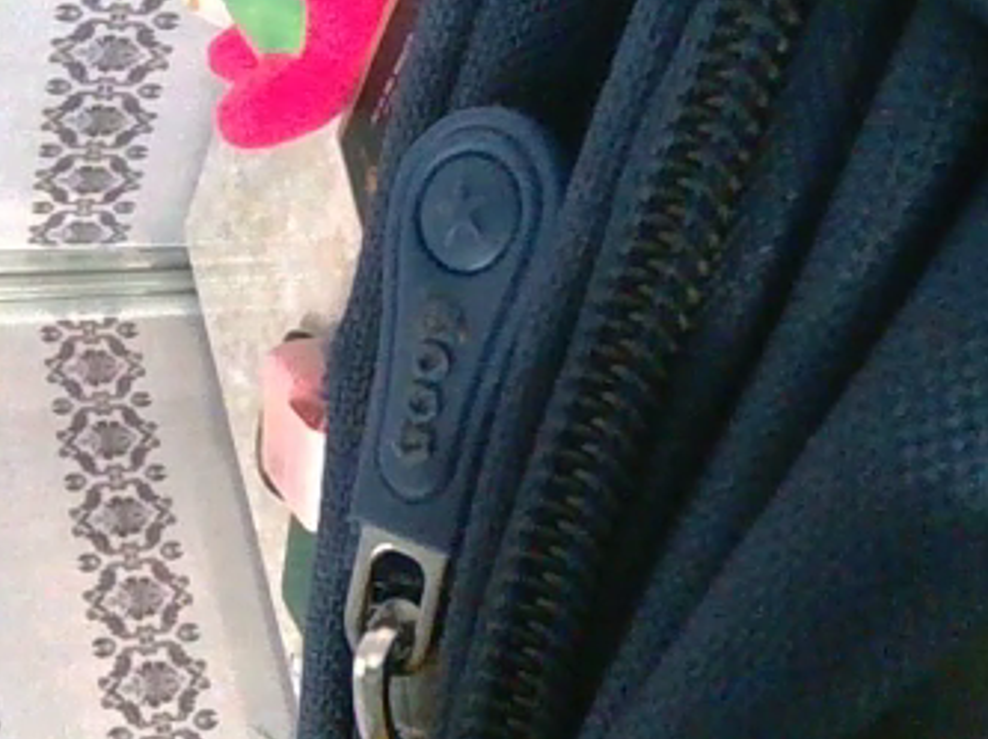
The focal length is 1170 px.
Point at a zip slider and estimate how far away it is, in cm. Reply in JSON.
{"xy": [479, 185], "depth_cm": 7.9}
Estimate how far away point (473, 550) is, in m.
0.08
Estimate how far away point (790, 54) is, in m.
0.06
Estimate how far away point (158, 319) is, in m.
0.89
